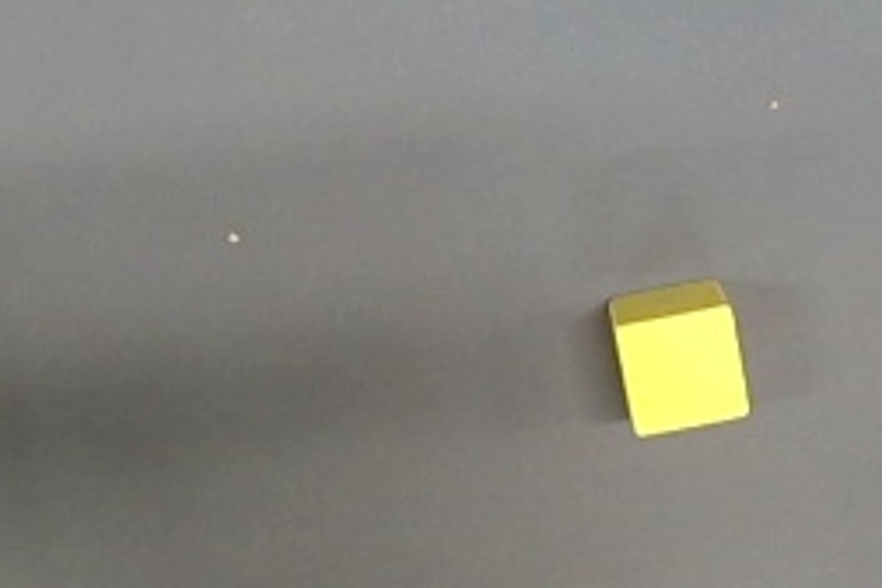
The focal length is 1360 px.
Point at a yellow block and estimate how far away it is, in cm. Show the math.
Pixel: (684, 355)
Opposite edges: (617, 370), (740, 345)
Span in pixels = √((740 - 617)² + (370 - 345)²) = 126 px
Real span ≈ 5.2 cm
Distance from the camera = focal length × real span / span in pixels = 1360 × 5.2 / 126 = 56.1 cm
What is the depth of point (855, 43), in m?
0.593
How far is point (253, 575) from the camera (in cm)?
63.7
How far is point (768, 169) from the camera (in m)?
0.603
